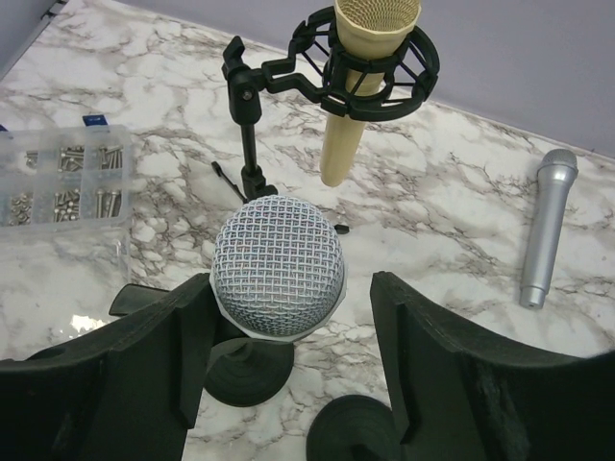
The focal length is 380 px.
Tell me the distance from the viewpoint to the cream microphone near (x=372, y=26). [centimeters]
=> 20.7 centimeters
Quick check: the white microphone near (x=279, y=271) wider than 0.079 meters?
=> No
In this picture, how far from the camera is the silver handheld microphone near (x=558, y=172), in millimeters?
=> 510 millimeters
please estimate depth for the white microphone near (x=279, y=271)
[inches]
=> 4.8 inches
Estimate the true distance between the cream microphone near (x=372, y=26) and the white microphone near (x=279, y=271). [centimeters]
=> 16.0 centimeters
